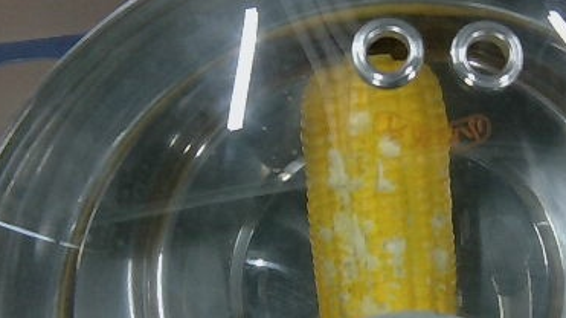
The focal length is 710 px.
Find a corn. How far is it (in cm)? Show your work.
Location: (377, 144)
Opposite edges: (308, 200), (448, 189)
Size in the image = sqrt((448 - 308)**2 + (200 - 189)**2) = 140 px
Actual size ~ 4.6 cm
Distance from the camera = focal length * actual size / size in the image = 710 * 4.6 / 140 = 23.3 cm
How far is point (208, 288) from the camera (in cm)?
27.3
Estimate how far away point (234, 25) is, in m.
0.196
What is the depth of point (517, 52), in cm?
20.8
